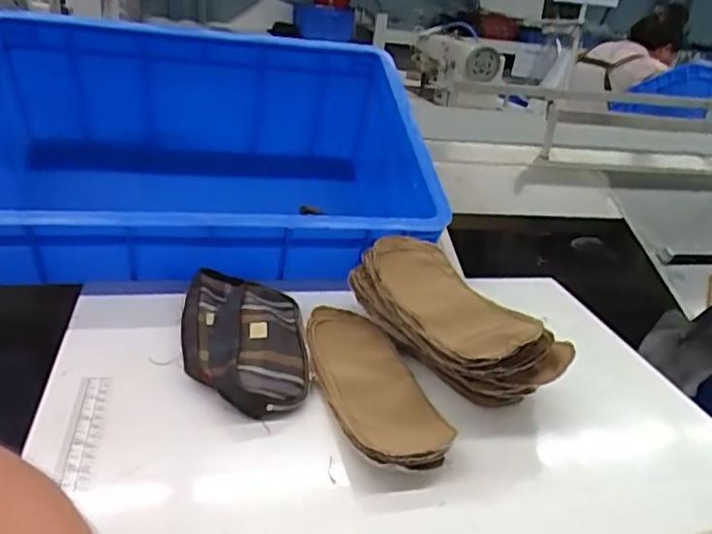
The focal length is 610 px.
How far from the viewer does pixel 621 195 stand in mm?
1068

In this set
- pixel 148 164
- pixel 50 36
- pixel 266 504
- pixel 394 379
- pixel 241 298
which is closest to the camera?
pixel 266 504

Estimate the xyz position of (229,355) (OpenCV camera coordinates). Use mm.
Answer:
(-101, 70, 486)

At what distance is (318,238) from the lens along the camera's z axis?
25.46 inches

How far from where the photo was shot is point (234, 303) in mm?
563

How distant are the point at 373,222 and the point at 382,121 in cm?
28.4

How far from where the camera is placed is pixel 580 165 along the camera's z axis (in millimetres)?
1118

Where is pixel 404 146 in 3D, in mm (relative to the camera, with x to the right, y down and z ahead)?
(65, -160, 816)

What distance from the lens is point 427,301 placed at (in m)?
0.534

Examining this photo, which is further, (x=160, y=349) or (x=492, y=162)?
(x=492, y=162)

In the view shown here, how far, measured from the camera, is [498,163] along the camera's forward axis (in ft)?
3.552

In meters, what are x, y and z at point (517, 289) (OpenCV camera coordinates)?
(0.188, 0.027, 0.711)

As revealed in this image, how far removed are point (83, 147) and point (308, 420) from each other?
0.618 m

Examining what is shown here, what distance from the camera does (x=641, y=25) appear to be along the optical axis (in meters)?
2.340

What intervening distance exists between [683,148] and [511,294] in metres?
0.726

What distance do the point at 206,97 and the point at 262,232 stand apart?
320mm

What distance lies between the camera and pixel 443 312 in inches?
20.62

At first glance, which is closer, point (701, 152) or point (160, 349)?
point (160, 349)

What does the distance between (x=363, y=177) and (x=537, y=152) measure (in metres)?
0.370

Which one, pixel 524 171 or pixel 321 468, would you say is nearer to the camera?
pixel 321 468

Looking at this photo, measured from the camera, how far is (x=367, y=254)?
578 millimetres

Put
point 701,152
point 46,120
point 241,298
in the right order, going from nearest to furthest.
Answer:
point 241,298, point 46,120, point 701,152

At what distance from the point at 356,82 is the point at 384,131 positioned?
0.254ft
